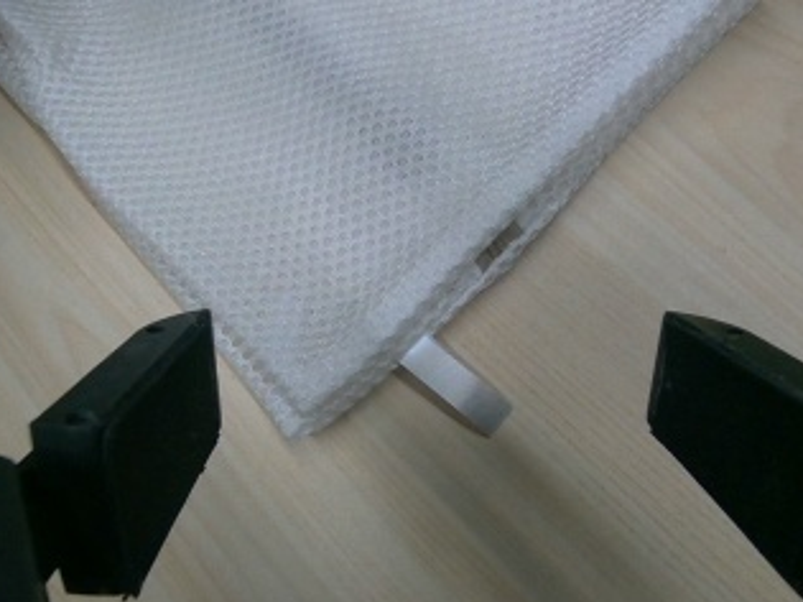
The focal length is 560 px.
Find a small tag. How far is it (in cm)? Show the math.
Location: (434, 366)
Edges: (414, 349), (499, 422)
Span in the image = sqrt((499 - 414)**2 + (422 - 349)**2) = 112 px
True span ~ 3.0 cm
Depth = focal length * true span / span in the image = 560 * 3.0 / 112 = 15.0 cm
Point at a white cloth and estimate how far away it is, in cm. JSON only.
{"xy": [312, 144], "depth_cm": 17.0}
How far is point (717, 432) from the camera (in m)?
0.080
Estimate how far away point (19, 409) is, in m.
0.169
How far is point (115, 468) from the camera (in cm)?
6.5
